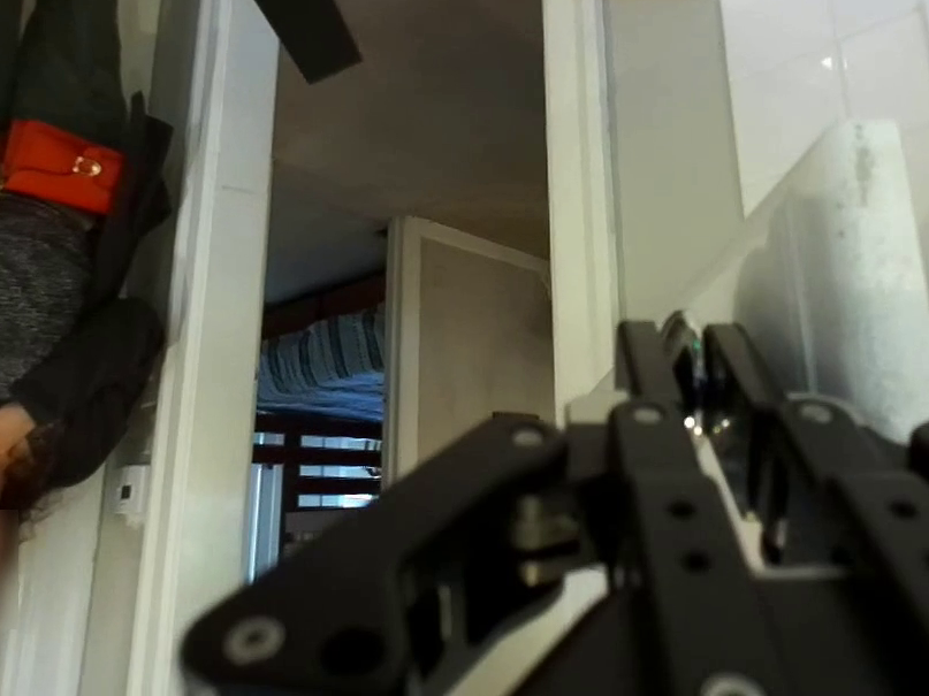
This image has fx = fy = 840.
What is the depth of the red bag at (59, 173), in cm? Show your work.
True span ~ 12.1 cm
Endpoints: (52, 201), (70, 133)
Apparent span = sqrt((70 - 52)**2 + (201 - 133)**2) = 70 px
Depth = focal length * true span / apparent span = 840 * 12.1 / 70 = 145.2 cm
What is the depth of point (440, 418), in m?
4.285
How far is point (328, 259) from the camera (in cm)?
461.6
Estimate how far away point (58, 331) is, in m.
1.441
